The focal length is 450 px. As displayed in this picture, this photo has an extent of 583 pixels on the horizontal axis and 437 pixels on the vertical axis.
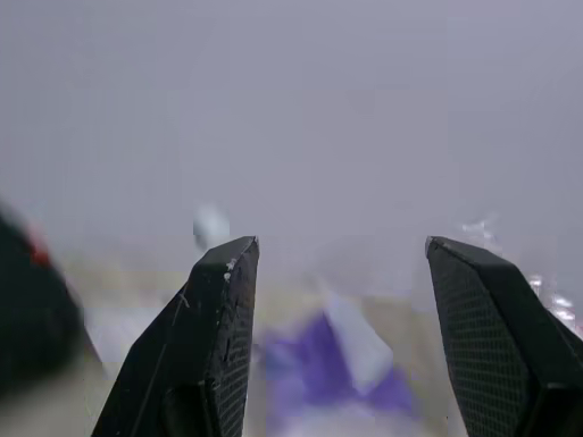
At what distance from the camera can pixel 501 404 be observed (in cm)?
6.6

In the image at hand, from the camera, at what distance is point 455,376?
89 millimetres

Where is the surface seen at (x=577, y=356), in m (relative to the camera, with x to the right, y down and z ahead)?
(0.040, 0.019, 0.061)

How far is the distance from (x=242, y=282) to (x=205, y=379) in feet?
0.088

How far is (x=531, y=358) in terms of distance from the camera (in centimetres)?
6.0

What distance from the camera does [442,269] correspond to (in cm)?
9.7

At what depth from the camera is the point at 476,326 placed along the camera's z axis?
0.247 ft

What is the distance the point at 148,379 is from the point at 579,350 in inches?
2.41

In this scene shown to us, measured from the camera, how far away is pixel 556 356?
0.060 metres

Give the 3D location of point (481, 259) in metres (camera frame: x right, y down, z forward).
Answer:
(0.035, 0.008, 0.082)

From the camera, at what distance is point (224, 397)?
0.226 feet

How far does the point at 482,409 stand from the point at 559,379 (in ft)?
0.064

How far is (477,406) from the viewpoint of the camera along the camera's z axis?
0.250 ft

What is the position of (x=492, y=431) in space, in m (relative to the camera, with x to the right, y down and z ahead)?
(0.032, 0.034, 0.070)

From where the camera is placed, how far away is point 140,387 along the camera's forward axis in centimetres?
6.2
